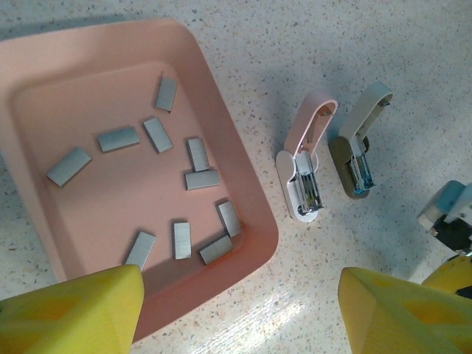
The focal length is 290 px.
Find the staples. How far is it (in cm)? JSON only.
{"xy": [202, 179], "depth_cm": 22.2}
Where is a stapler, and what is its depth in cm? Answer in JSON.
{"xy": [306, 158], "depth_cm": 24.5}
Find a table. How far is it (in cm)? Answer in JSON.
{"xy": [413, 66], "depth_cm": 36.2}
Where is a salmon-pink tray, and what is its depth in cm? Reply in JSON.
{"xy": [243, 188], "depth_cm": 21.4}
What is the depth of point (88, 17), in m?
0.216
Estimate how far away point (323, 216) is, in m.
0.269
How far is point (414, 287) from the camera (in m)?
0.073
